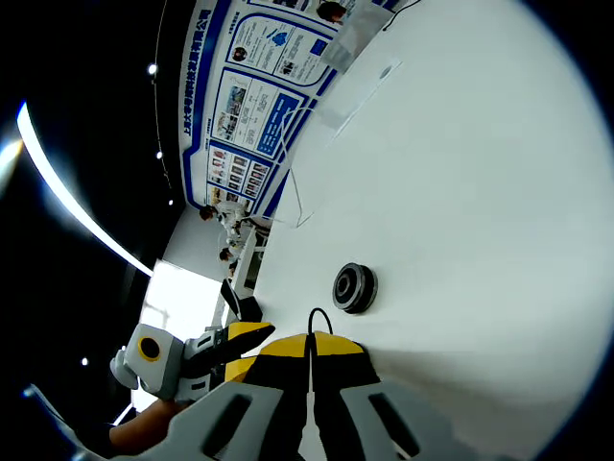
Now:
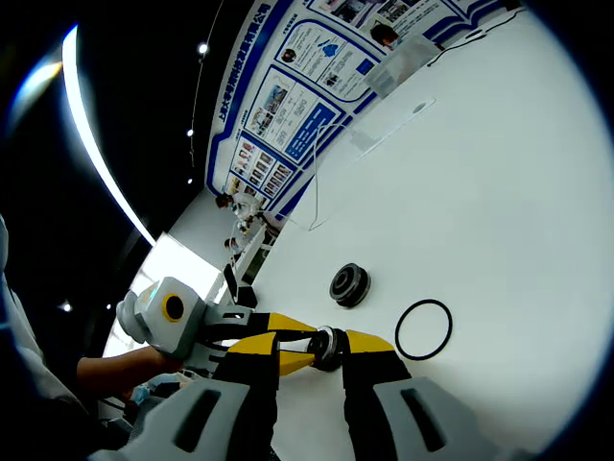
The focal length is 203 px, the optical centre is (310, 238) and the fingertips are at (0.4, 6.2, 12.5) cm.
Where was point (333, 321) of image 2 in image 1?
[344, 331]
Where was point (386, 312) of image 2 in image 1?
[401, 315]
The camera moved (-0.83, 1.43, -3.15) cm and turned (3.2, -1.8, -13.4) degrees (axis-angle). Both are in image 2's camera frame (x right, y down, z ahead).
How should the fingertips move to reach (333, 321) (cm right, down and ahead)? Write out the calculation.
Same point in image 1: (344, 331)
Lens distortion: small
Corrected for the turn = (344, 331) rotated by (-3.2, 1.8, 13.4) degrees = (327, 352)
Parallax in y = 352 − 321 = 31 px
Pixels from centre = 352 − 238 = 114 px
Depth = (focal length × move down − pixels from centre × move ahead) / parallax = (203 × 1.43 − 114 × (-3.15)) / 31 = (290.29 − (-359.1)) / 31 = 649.39 / 31 = 20.9 cm
Right of the camera ≈ 2.5 cm
Down from the camera ≈ 9.1 cm
Offset = (right, down, depth) − fingertips = (2.5, 9.1, 20.9) − (0.4, 6.2, 12.5) = (2.1, 2.9, 8.4) cm
Between the fingers? no
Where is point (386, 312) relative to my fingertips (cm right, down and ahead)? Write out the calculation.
Same point in image 1: (401, 315)
Lens distortion: too large to triangulate
Depth by eye ≈ 14.8 cm
Right of the camera ≈ 6.1 cm
Down from the camera ≈ 6.0 cm
Offset = (right, down, depth) − fingertips = (6.1, 6.0, 14.8) − (0.4, 6.2, 12.5) = (5.7, -0.2, 2.3) cm
Between the fingers? no
